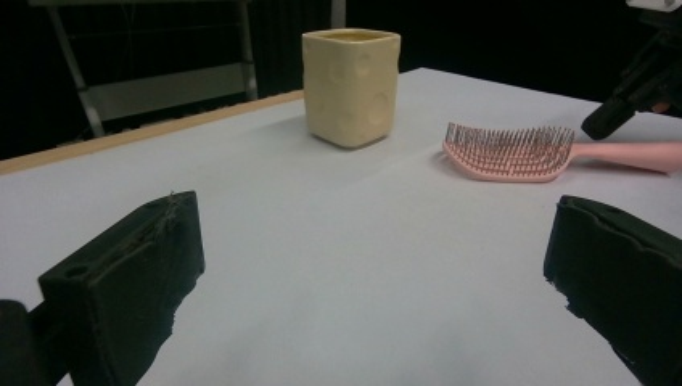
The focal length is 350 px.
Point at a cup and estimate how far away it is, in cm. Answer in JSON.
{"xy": [351, 55], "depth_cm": 32.1}
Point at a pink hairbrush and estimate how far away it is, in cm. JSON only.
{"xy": [502, 156], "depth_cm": 33.4}
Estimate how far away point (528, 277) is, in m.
0.220
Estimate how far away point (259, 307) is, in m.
0.198
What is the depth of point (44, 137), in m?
1.430
